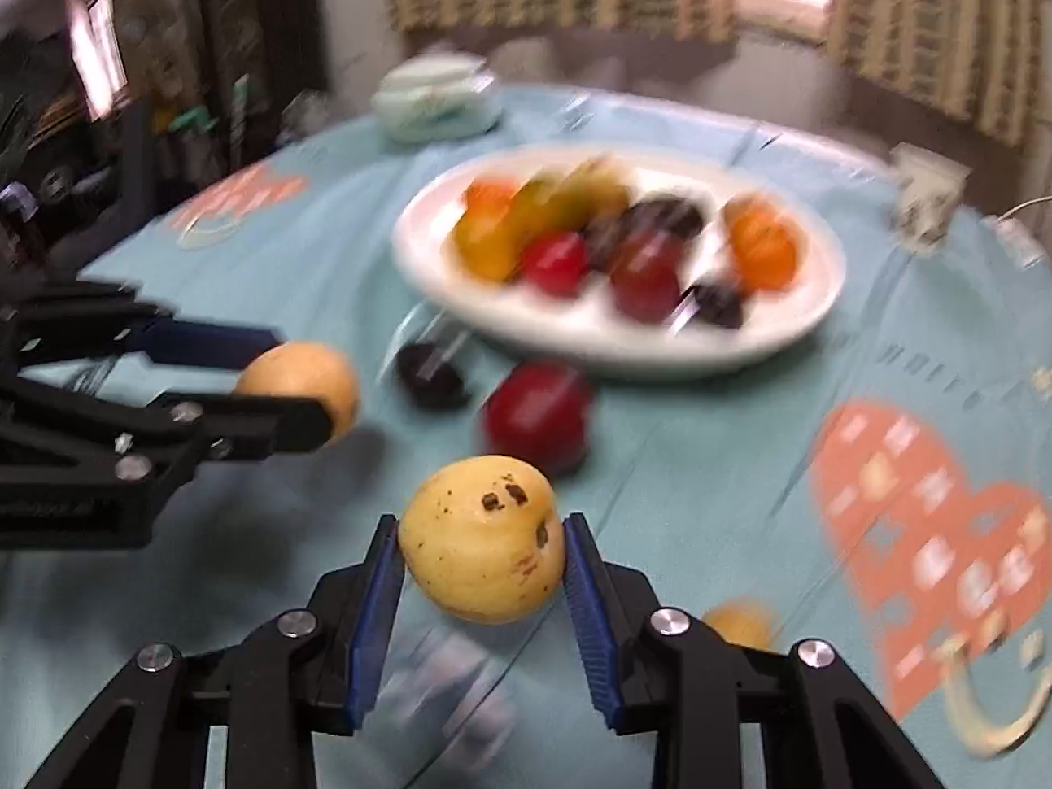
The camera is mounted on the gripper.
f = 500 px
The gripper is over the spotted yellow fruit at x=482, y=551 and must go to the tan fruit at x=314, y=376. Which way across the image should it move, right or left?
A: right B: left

B: left

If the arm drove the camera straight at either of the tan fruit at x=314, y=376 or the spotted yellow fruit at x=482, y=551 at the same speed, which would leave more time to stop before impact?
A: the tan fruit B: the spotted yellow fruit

A: the tan fruit

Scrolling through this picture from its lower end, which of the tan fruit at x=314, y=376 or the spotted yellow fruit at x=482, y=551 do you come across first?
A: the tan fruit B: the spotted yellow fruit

B: the spotted yellow fruit

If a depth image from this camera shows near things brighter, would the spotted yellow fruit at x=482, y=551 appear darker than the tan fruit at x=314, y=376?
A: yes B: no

B: no

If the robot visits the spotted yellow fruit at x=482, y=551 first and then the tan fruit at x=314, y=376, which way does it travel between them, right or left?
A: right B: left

B: left

